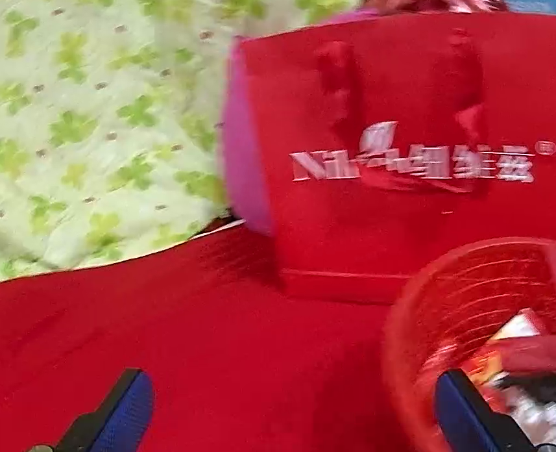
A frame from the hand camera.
distance from camera to point (217, 276) in centimeters? Just the number. 64.7
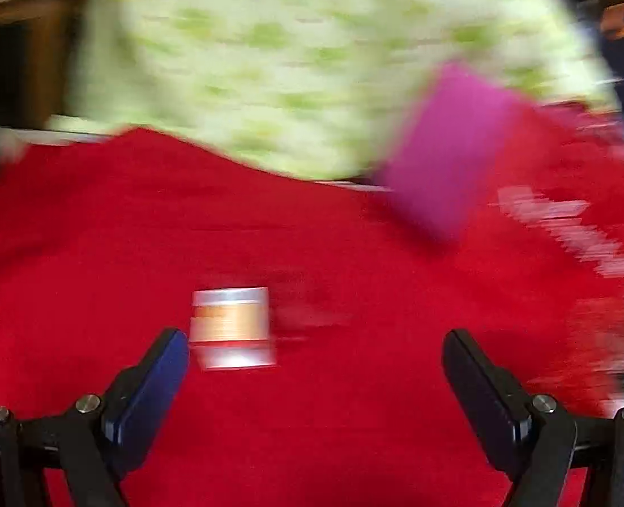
distance from camera to point (472, 22) in centimeters? Just the number. 63.5
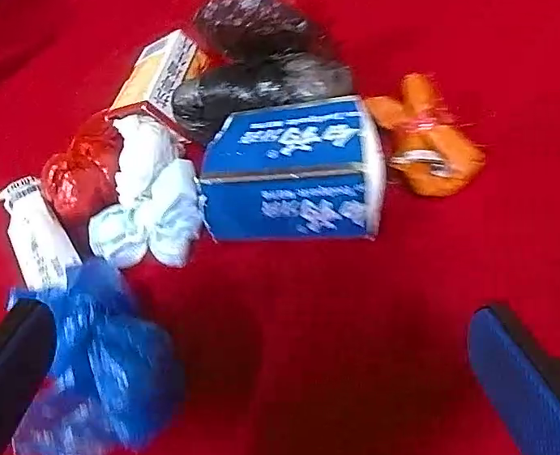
distance from camera to point (251, 261) in centimeters? Just the number. 28.2
